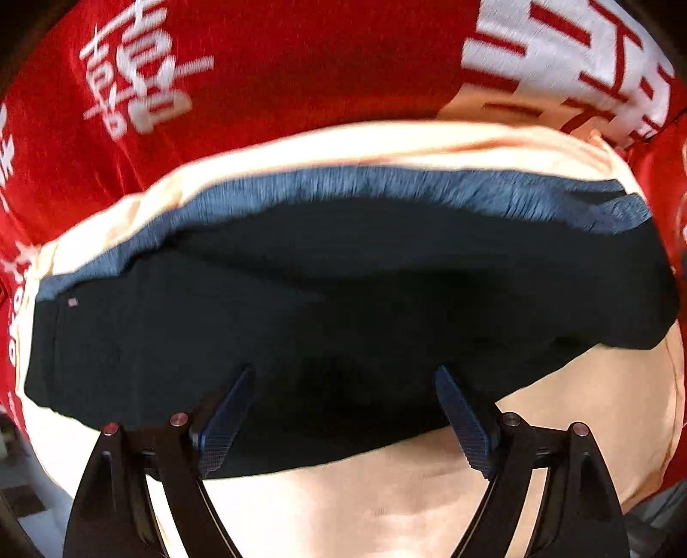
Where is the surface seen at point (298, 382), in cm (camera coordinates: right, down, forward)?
(-2.7, 5.5, 14.8)

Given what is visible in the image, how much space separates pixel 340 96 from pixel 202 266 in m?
0.171

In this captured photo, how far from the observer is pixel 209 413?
0.075 metres

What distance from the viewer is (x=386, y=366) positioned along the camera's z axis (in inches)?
5.68

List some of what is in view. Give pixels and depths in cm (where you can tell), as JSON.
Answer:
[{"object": "blue ribbed waistband", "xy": [386, 185], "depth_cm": 17.4}, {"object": "pants", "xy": [343, 301], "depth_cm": 15.9}, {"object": "peach cloth", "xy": [579, 407]}]

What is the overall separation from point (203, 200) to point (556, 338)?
27.9 cm

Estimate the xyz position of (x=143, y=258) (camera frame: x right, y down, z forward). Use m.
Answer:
(-0.176, -0.027, 0.182)

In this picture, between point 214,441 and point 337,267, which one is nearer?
point 214,441

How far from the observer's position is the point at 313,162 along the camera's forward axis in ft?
0.652

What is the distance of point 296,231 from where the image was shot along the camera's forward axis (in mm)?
175

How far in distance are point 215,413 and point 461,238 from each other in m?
0.168

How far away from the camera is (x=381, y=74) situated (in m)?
0.146

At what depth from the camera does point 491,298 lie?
0.148 metres

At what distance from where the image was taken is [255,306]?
0.541 ft

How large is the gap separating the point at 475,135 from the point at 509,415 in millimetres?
222

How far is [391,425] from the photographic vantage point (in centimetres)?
13.5

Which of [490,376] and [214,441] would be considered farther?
[490,376]

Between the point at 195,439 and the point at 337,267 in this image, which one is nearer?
the point at 195,439
